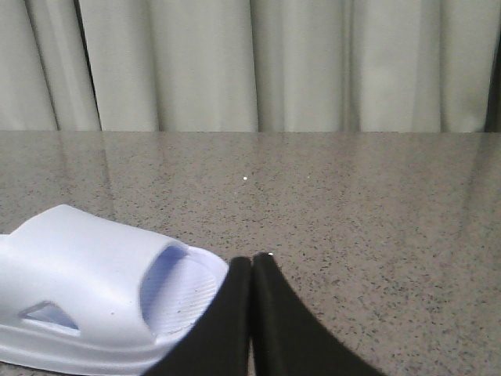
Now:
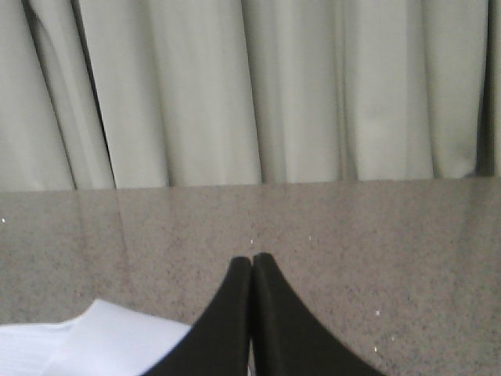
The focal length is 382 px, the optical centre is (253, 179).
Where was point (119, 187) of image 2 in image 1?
[105, 130]
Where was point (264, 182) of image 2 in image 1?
[260, 131]
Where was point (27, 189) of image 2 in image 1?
[7, 129]
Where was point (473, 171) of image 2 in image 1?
[482, 127]
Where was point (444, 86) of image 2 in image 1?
[458, 31]
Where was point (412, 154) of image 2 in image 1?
[419, 105]
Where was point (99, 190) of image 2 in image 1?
[83, 131]
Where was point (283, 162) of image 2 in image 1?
[282, 110]
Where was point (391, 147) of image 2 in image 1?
[398, 97]
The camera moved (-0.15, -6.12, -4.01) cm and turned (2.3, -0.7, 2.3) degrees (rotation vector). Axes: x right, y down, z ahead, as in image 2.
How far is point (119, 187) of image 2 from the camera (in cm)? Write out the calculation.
Same point in image 1: (105, 130)
Lens distortion: small
Corrected for the turn = (105, 130) rotated by (-2.3, 0.7, -2.3) degrees = (109, 152)
Parallax in y = 152 - 187 = -35 px
Pixels from centre = 152 - 179 = -27 px
Depth = (focal length * move down - pixels from centre * move ahead) / parallax = (382 * (-6.12) - (-27) * (-4.01)) / (-35) = (-2337.84 - 108.27) / (-35) = -2446.11 / (-35) = 69.9 cm
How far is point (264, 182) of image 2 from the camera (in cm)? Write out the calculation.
Same point in image 1: (260, 131)
Lens distortion: small
Corrected for the turn = (260, 131) rotated by (-2.3, 0.7, -2.3) degrees = (263, 146)
Parallax in y = 146 - 182 = -36 px
Pixels from centre = 146 - 179 = -33 px
Depth = (focal length * move down - pixels from centre * move ahead) / parallax = (382 * (-6.12) - (-33) * (-4.01)) / (-36) = (-2337.84 - 132.33) / (-36) = -2470.17 / (-36) = 68.6 cm
